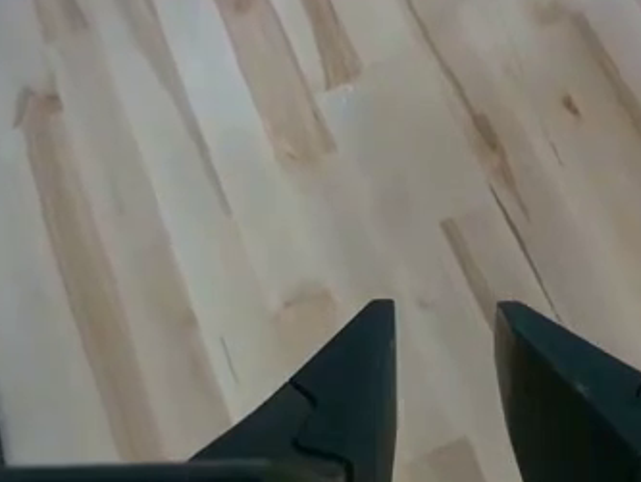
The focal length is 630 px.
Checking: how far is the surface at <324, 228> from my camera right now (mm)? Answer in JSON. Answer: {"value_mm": 446}
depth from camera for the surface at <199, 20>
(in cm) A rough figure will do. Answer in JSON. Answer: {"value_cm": 51}
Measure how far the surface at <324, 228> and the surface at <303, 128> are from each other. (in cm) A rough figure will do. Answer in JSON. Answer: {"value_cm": 8}
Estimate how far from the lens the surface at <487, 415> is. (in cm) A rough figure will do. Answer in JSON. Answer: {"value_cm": 40}
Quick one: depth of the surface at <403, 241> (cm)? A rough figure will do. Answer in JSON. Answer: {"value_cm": 44}
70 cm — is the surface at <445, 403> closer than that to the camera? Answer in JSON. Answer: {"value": true}
